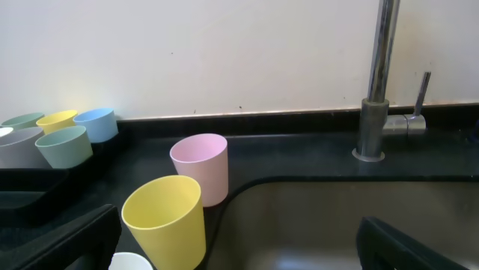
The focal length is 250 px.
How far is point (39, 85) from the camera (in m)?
0.566
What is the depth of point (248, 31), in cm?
45.1
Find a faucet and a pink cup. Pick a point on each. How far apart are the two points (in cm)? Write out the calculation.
Faucet: pixel (377, 82), depth ≈ 35.3 cm
Pink cup: pixel (200, 168), depth ≈ 29.9 cm
Offset across the image ≈ 27.4 cm
Depth offset = 35.3 − 29.9 = 5.4 cm
Distance = √(offset across the image² + depth offset²) = √(27.4² + 5.4²) = 27.9 cm
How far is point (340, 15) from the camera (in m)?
0.417
